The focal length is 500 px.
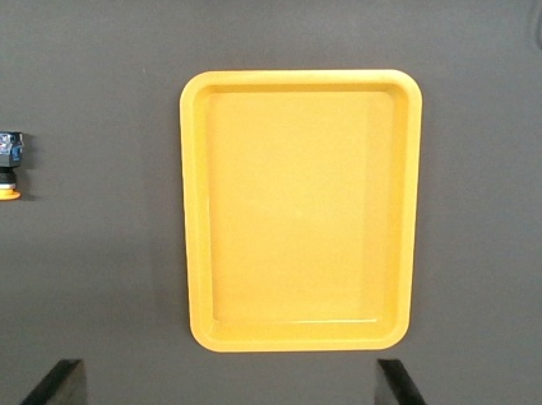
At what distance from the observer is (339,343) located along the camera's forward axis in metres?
0.613

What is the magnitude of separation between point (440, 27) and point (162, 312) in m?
0.474

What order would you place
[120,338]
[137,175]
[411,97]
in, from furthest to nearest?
[120,338] → [137,175] → [411,97]

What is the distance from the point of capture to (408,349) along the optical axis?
642 mm

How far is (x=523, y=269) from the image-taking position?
2.044 feet

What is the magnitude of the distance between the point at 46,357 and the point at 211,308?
0.230 metres

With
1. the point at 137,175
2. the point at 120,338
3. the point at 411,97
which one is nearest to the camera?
the point at 411,97

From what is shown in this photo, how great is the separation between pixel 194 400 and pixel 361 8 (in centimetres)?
52.9

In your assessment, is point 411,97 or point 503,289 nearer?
point 411,97

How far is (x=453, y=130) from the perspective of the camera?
582 mm

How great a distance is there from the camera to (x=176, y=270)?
609mm

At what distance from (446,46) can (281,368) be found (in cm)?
44.2

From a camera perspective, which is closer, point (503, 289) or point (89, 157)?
point (89, 157)

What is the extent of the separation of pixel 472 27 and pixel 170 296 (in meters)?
0.476

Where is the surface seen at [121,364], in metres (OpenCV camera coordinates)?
(-0.195, 0.212, 0.635)

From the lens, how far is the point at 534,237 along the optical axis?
61.4cm

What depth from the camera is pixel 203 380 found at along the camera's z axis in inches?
25.29

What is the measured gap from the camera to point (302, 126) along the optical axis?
573 millimetres

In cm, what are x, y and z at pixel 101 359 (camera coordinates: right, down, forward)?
(-22.1, 20.5, 63.2)

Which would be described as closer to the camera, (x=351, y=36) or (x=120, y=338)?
(x=351, y=36)

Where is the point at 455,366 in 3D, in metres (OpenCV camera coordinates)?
(0.240, 0.214, 0.649)

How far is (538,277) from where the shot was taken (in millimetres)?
626

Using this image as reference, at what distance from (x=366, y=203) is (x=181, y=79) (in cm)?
26.1
